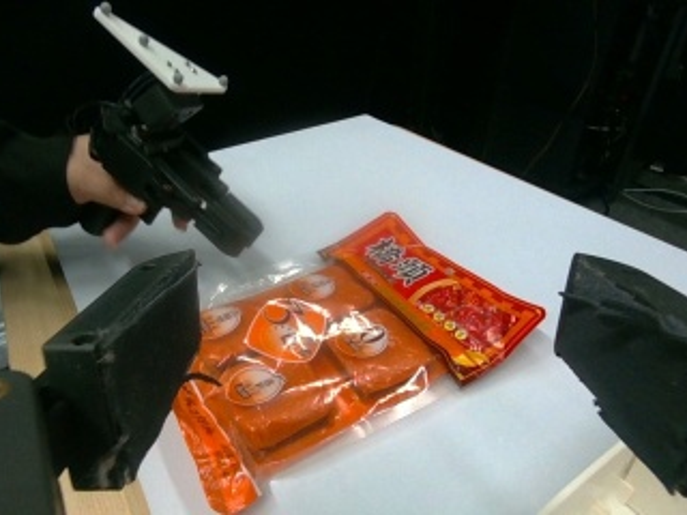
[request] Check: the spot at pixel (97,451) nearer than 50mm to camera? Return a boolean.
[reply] False
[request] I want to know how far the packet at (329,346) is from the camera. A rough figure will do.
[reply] The packet at (329,346) sits 317mm from the camera.
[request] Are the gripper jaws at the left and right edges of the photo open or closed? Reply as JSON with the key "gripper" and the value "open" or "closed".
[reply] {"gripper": "open"}
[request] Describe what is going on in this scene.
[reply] Two shiny packages, one orange and one mostly red, lie together on a white tabletop against a dark background. On the left, a hand holds a black gripper-like device with a white plate and small round grey markers on top. The black jaws of the camera's own gripper show at the left and right edges.
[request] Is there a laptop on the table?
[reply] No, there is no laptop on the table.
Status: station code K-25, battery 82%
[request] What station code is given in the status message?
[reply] K-25
